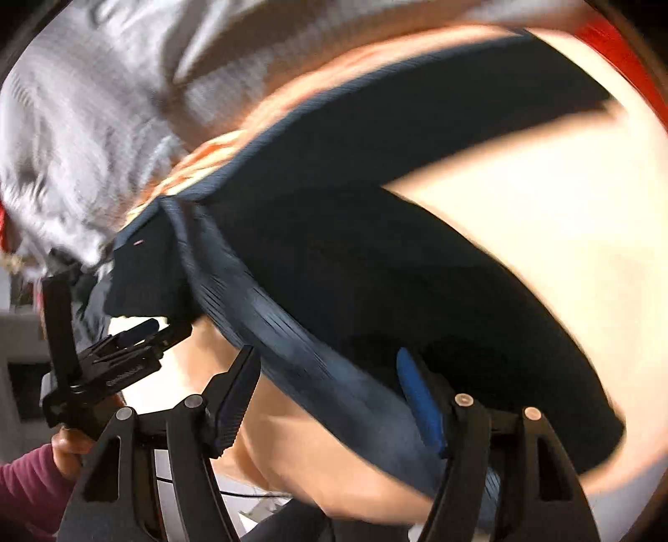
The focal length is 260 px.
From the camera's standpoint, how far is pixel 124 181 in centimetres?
37.0

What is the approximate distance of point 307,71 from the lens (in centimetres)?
27.1

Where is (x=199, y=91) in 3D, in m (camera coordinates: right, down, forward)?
(-0.190, -0.282, 0.268)

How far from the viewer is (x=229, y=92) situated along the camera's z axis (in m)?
0.284

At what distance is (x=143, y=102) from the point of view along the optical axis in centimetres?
24.8

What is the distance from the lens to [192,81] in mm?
249

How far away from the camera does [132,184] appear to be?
383 mm

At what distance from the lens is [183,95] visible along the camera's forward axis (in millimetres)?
265

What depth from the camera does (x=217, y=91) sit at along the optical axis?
278 millimetres

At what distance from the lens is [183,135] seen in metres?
0.331
